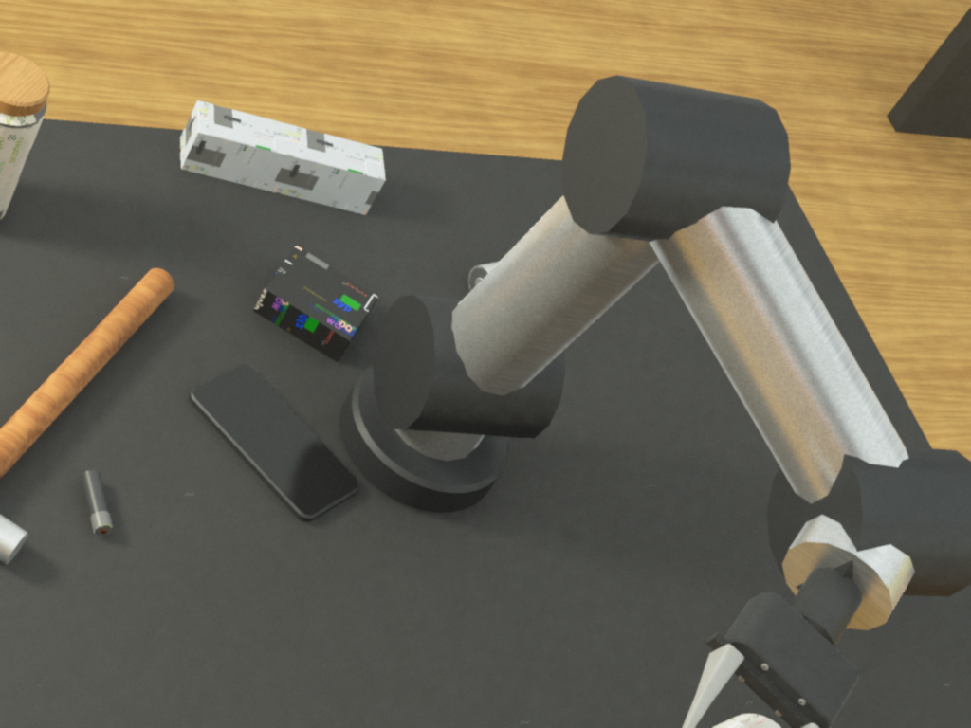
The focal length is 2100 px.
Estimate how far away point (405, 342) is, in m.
1.639
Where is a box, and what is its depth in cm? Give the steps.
Pixel: (282, 158)
Edge pixels: (182, 133), (383, 183)
Span in the image = √((383 - 182)² + (183 - 133)²) = 207 px
True span ≈ 18.1 cm
Depth = focal length × true span / span in the image = 2100 × 18.1 / 207 = 183.6 cm
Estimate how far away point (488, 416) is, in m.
1.634
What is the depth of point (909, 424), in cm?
204.4
